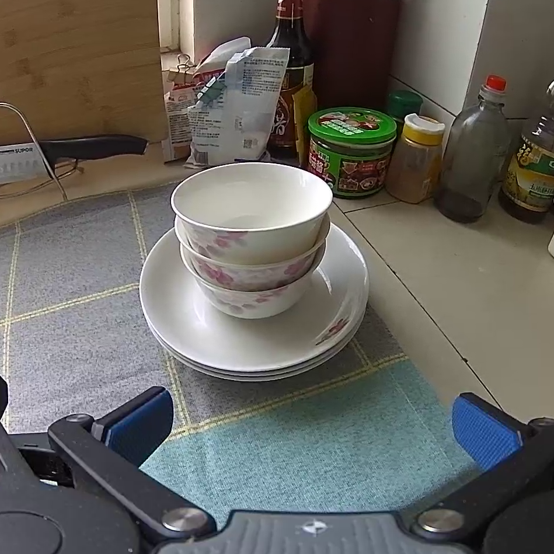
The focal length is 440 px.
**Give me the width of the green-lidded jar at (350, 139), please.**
about 9.2 cm

